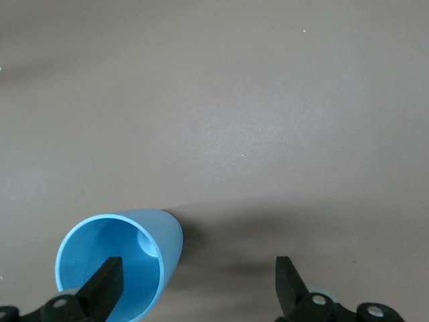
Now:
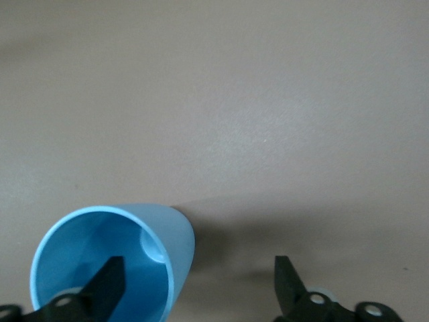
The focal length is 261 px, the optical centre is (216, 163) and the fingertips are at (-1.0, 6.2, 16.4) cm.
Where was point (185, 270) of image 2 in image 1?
[174, 262]
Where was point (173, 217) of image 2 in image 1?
[166, 220]
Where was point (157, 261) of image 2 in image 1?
[151, 256]
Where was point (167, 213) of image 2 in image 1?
[161, 217]
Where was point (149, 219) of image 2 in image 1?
[145, 223]
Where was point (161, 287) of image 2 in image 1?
[153, 278]
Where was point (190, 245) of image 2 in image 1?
[178, 243]
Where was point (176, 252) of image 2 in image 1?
[167, 249]
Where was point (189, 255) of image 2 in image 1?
[178, 251]
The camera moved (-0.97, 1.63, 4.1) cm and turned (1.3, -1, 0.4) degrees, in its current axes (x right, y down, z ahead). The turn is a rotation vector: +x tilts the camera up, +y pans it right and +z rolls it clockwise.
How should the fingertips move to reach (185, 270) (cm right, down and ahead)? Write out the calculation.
Same point in image 1: (174, 262)
Lens distortion: small
Without the rotation = (174, 262) rotated by (-1.3, 1, -0.4) degrees = (179, 269)
Disparity in x = 179 - 185 = -6 px, too small to triangulate
Depth ≈ 16.9 cm
Right of the camera = (x - centre x) · depth / focal length = (185 - 216) · 16.9 / 261 = -2.0 cm
Down from the camera = (y - centre y) · depth / focal length = (270 - 163) · 16.9 / 261 = 6.9 cm
Offset = (right, down, depth) - fingertips = (-2.0, 6.9, 16.9) - (-1.0, 6.2, 16.4) = (-1.0, 0.7, 0.5) cm
Between the fingers? yes
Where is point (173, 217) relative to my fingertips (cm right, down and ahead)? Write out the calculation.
Same point in image 1: (166, 220)
Lens distortion: small
Without the rotation = (166, 220) rotated by (-1.3, 1, -0.4) degrees = (171, 226)
Disparity in y = 226 - 217 = 9 px, too small to triangulate
Depth ≈ 19.3 cm
Right of the camera = (x - centre x) · depth / focal length = (173 - 216) · 19.3 / 261 = -3.2 cm
Down from the camera = (y - centre y) · depth / focal length = (217 - 163) · 19.3 / 261 = 4.0 cm
Offset = (right, down, depth) - fingertips = (-3.2, 4.0, 19.3) - (-1.0, 6.2, 16.4) = (-2.2, -2.2, 2.9) cm
Between the fingers? no
